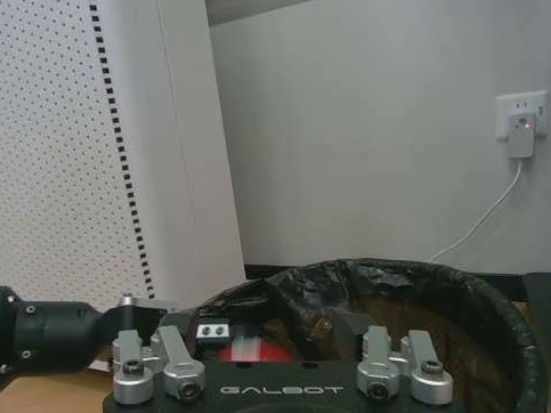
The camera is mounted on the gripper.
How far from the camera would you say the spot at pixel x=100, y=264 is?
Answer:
It's roughly 72.0 centimeters from the lens.
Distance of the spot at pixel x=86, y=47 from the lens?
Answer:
About 62.2 centimeters.
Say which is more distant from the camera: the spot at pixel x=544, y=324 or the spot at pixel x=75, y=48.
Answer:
The spot at pixel x=544, y=324 lies farther out.
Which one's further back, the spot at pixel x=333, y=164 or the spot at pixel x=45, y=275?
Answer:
I think the spot at pixel x=333, y=164.
